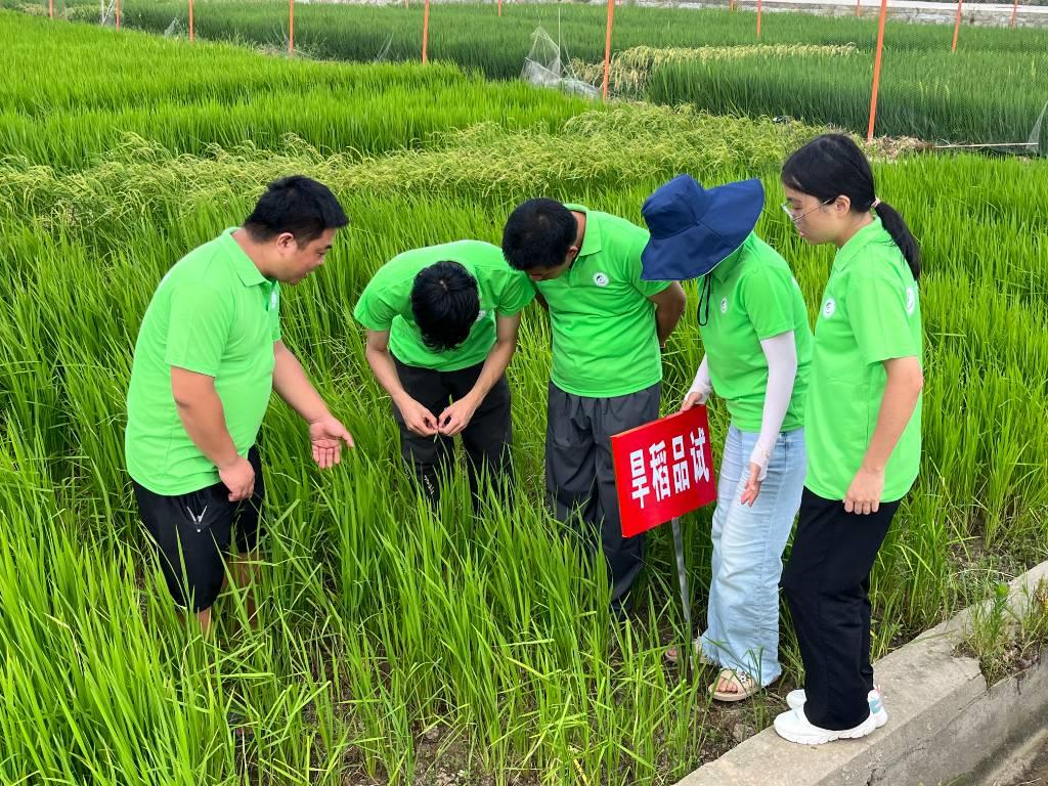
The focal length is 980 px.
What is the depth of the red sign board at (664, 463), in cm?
235.4
